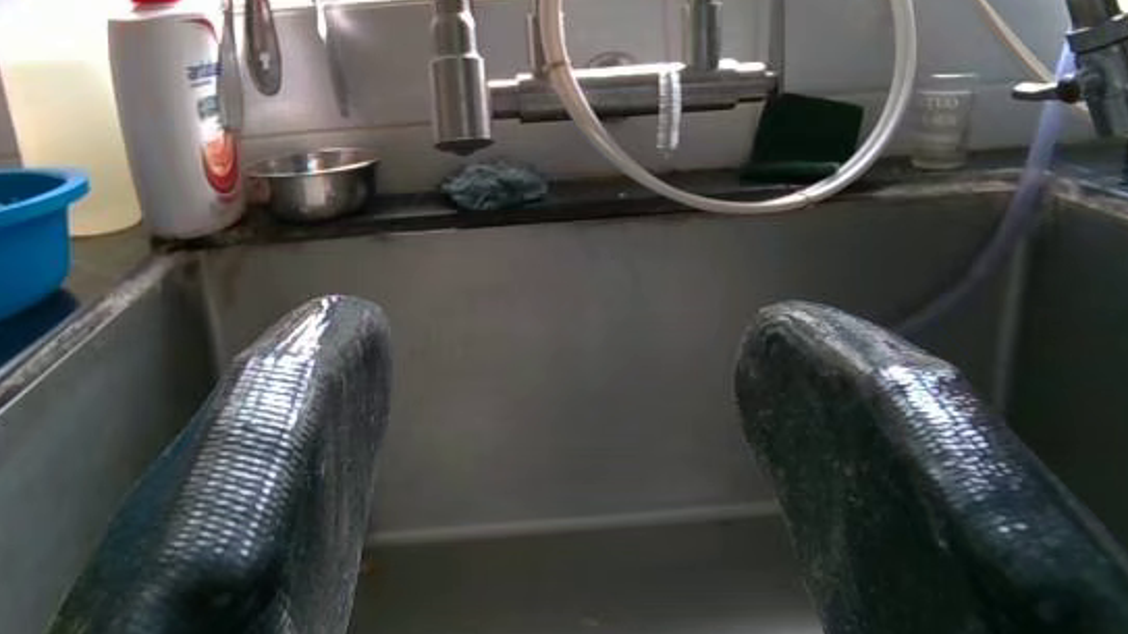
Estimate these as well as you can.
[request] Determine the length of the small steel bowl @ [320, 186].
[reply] ~0.081 metres
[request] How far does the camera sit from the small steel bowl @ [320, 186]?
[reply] ~0.517 metres
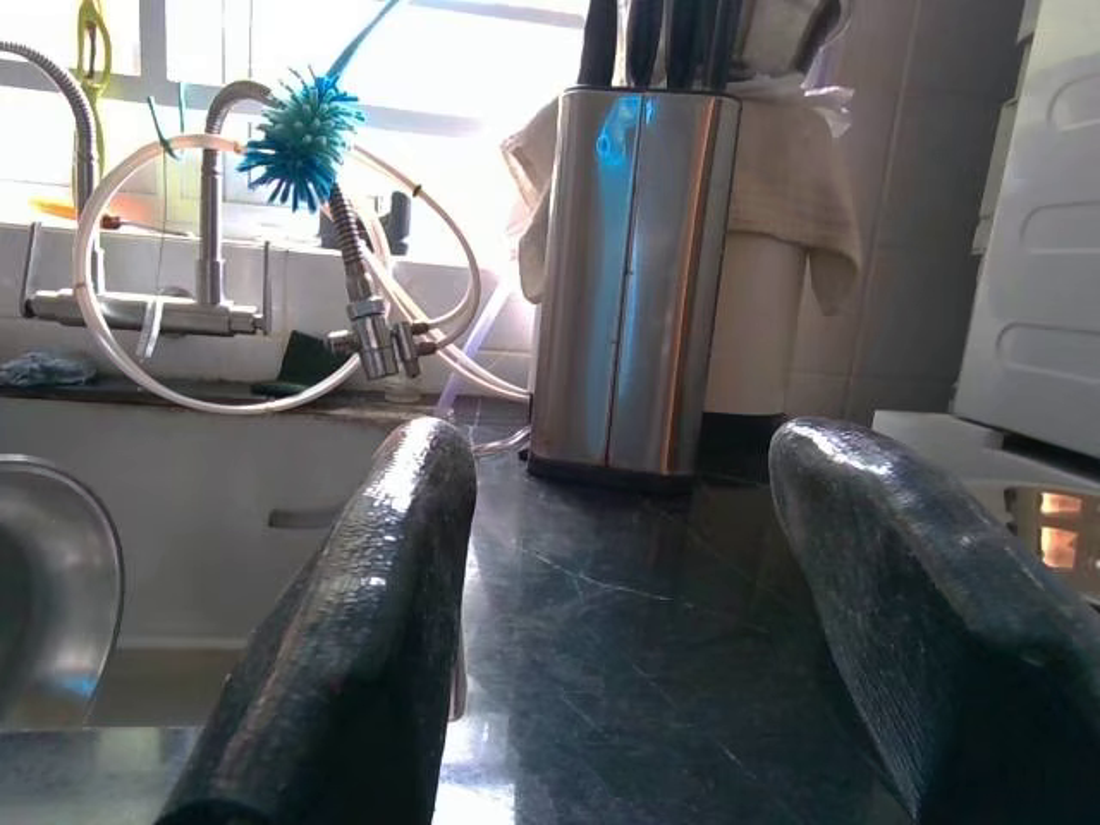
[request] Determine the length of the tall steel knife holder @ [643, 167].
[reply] ~0.237 metres
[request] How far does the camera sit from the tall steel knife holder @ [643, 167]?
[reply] ~0.406 metres
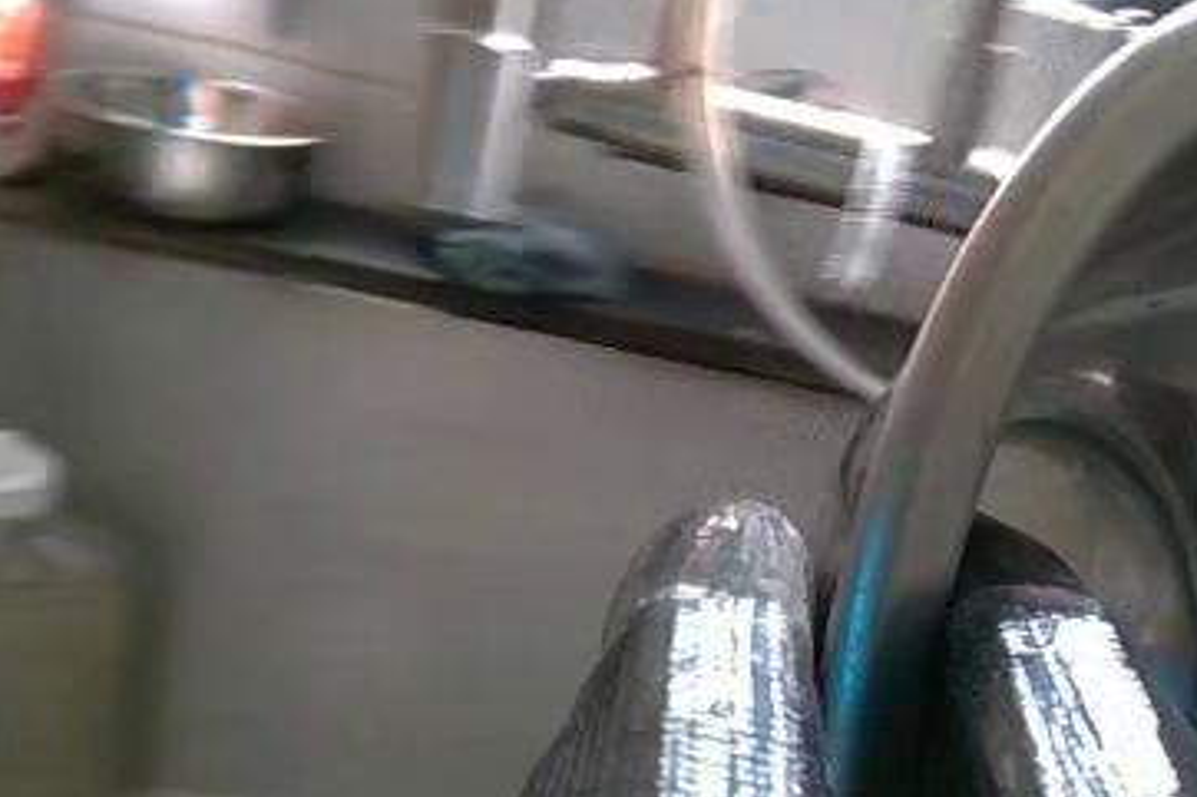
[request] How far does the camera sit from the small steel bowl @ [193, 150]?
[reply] ~0.422 metres
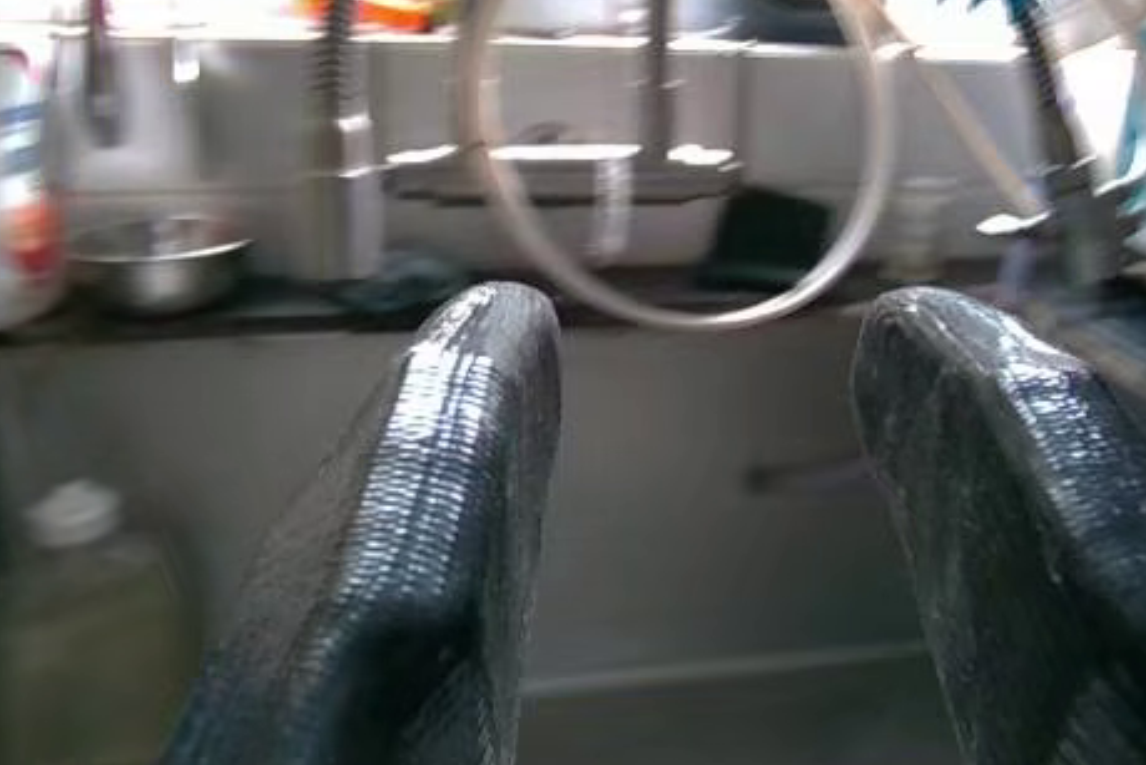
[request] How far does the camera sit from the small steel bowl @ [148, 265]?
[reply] ~0.473 metres
